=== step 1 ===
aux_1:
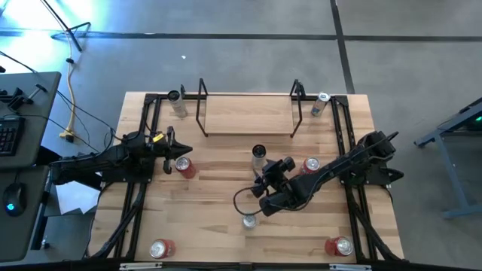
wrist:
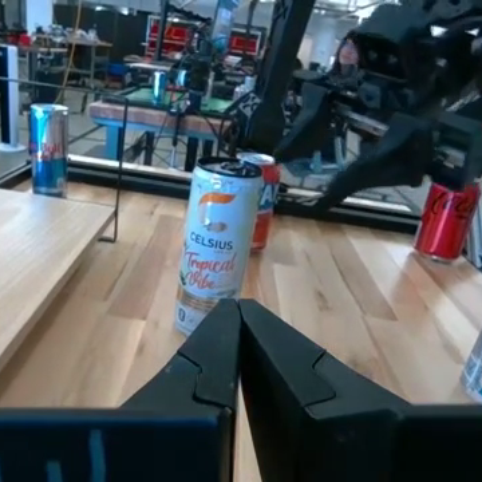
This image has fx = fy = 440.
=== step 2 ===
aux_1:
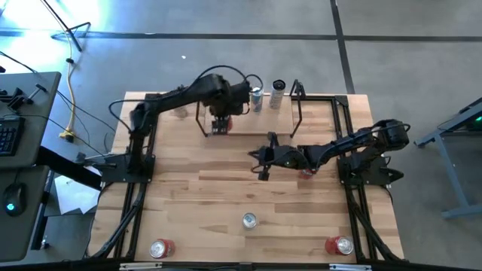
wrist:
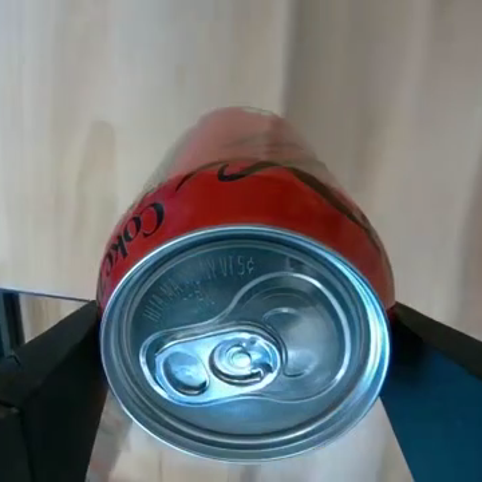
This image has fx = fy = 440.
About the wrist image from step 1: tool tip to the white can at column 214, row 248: 9.3 in
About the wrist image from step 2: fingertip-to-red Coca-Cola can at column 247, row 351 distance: 1.1 in
